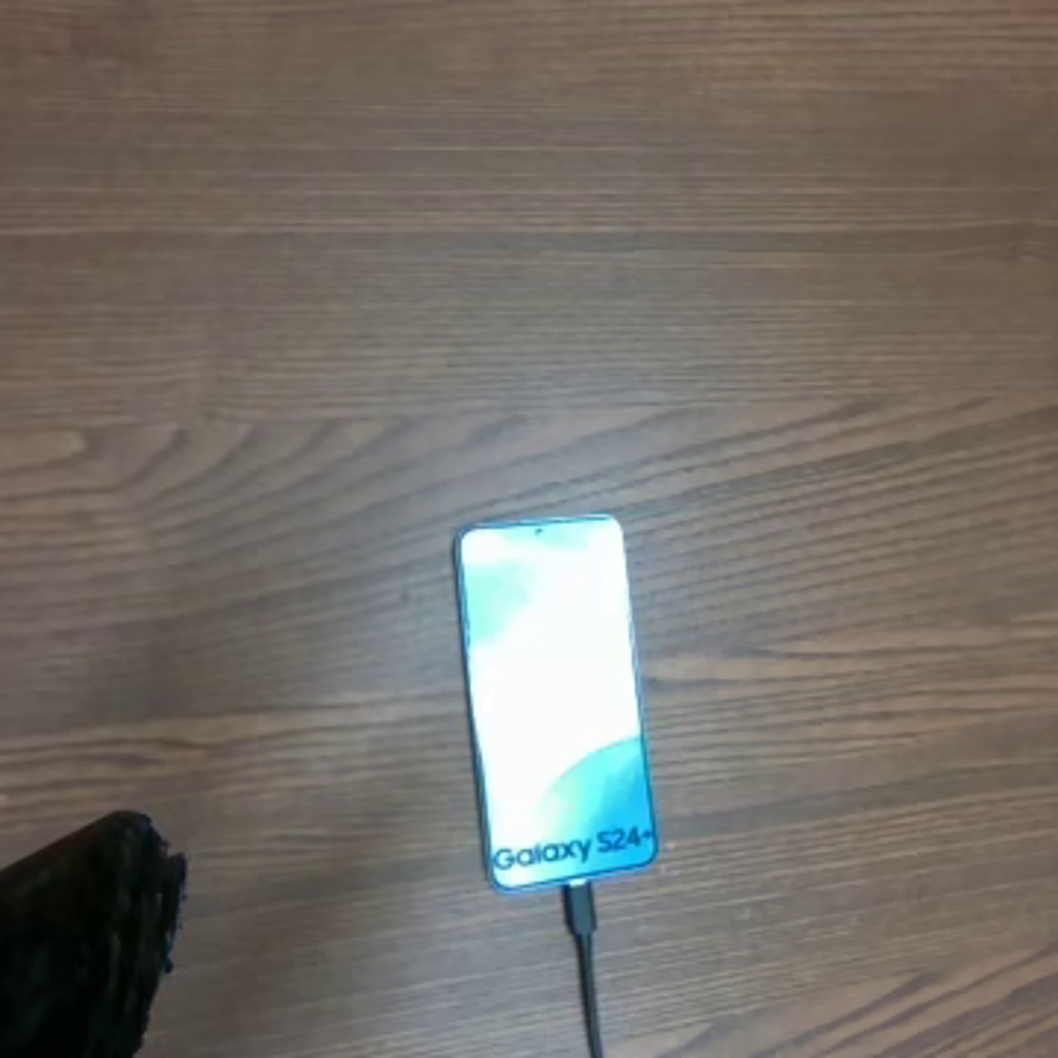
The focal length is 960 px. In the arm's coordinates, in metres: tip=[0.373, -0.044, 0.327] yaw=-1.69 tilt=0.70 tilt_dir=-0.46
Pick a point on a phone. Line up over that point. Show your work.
Phone: at (553, 674)
Spot straight below the gripper: (420, 751)
Offset right in the picture: about 0.055 m
Offset up in the picture: about 0.034 m
Picture right, in the arm's axes = (cos(yaw), sin(yaw)) = (cos(-1.69), sin(-1.69)) = (-0.119, -0.993)
Picture up, in the arm's axes = (-sin(yaw), cos(yaw)) = (0.993, -0.119)
Move = offset right * picture right + offset up * picture up = 0.055 * (-0.119, -0.993) + 0.034 * (0.993, -0.119) = (0.027, -0.059) m
Target = tip + move = (0.373, -0.044) + (0.027, -0.059) = (0.400, -0.103) m
Length of the move = sqrt(0.027^2 + (-0.059)^2) = 0.065 m
Lined up already (within 0.02 m)? 0.065 >= 0.02, so no
